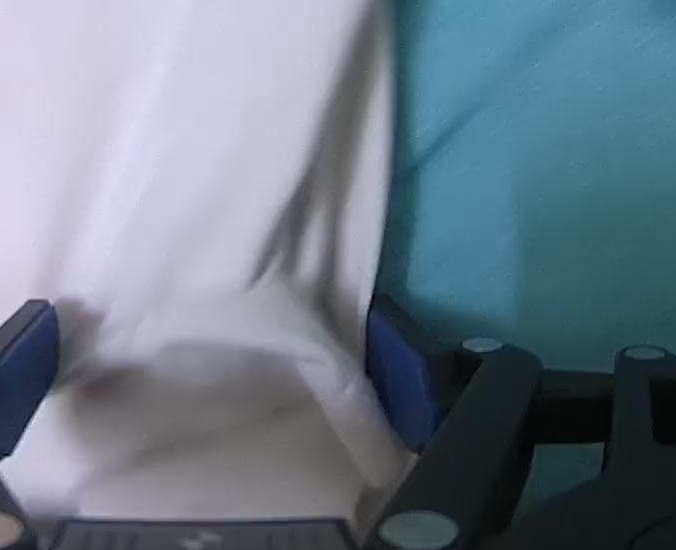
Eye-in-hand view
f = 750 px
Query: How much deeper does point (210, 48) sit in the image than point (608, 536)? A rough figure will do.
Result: Around 11 cm.
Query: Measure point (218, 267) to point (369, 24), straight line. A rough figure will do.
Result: Around 7 cm.
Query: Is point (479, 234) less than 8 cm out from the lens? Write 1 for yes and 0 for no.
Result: 0
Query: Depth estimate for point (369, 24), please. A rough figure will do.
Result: Around 17 cm.
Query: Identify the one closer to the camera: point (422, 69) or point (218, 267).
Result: Point (218, 267).
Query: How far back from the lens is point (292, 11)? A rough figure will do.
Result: Around 17 cm.
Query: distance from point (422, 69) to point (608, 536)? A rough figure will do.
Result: Around 14 cm.
